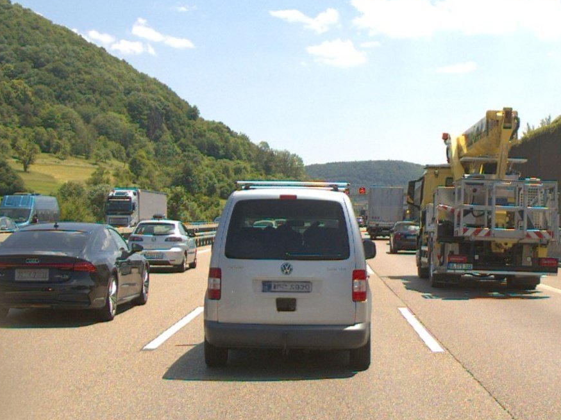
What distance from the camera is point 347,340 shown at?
983cm

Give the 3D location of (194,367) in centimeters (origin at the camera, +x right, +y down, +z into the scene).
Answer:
(-89, 155, 1080)

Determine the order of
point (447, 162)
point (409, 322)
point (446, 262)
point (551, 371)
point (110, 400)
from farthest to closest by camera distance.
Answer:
point (447, 162), point (446, 262), point (409, 322), point (551, 371), point (110, 400)

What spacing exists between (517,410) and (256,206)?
4.59m

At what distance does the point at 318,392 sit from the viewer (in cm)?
930

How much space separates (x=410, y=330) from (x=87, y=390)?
614cm

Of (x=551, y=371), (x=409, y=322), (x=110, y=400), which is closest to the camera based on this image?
(x=110, y=400)

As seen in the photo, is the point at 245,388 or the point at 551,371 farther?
the point at 551,371

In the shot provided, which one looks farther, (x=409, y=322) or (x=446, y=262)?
(x=446, y=262)

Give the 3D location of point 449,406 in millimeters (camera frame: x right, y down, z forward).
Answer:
(1395, 1550, 8472)

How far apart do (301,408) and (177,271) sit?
21.9 m

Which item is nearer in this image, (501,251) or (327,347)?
(327,347)

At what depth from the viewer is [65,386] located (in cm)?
955

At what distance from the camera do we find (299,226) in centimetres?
1011

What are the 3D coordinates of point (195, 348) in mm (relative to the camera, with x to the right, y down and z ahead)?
(-1008, 1567, 12340)

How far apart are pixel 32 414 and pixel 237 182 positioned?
140 inches

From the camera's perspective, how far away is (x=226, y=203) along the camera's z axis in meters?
10.0

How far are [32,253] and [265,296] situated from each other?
223 inches

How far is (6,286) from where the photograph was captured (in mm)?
14313

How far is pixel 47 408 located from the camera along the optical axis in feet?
27.7

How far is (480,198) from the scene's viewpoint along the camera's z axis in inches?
883

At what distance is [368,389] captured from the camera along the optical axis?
9533mm

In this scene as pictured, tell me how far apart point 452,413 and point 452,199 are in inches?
602
